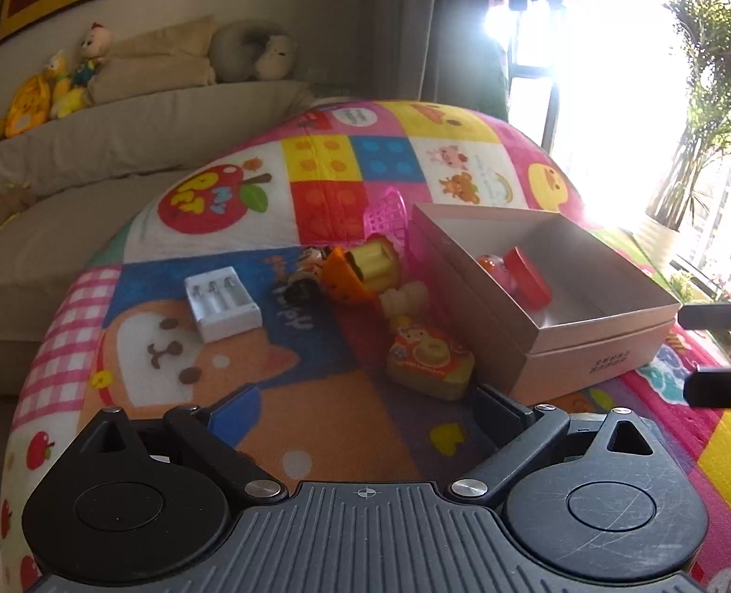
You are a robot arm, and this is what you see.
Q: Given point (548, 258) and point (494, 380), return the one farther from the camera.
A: point (548, 258)
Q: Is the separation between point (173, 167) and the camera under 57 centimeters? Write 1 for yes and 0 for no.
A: 0
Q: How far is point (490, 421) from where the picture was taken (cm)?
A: 12.1 centimeters
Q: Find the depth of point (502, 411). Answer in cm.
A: 11.3 centimeters
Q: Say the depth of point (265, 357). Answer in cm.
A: 23.6 centimeters
